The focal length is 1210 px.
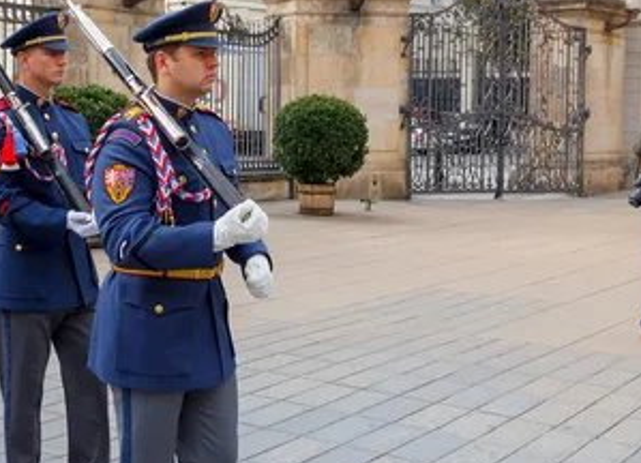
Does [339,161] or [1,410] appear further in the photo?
[339,161]

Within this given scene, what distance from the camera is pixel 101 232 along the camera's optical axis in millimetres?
3475

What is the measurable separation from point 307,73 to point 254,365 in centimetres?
1205

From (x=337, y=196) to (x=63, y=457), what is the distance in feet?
46.9

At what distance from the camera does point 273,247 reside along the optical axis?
44.0 feet

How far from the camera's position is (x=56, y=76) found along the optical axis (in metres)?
4.90

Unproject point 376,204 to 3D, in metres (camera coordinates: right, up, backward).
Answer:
(0.86, 0.42, -19.08)

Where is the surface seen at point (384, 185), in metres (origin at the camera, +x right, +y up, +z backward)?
(1.03, 0.75, -19.73)

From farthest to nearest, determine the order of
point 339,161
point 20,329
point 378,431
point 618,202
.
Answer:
point 618,202, point 339,161, point 378,431, point 20,329

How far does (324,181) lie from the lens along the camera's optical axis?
1688 cm

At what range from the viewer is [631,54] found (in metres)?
25.8

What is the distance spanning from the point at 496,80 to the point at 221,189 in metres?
19.0

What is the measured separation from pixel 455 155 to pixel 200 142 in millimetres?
17935

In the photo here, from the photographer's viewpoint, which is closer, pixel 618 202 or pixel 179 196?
pixel 179 196

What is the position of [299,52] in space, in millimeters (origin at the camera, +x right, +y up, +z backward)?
(-339, 2831, -19110)

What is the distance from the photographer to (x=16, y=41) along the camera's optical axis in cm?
484

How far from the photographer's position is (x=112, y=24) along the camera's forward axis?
15.0m

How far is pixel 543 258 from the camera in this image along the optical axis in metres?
13.3

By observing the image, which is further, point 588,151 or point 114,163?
point 588,151

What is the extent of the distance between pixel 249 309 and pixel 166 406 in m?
6.01

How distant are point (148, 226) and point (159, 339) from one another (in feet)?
1.15

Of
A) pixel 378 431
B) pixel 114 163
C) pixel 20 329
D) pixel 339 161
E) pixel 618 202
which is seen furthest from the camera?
pixel 618 202

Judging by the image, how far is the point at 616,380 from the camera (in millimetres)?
7455
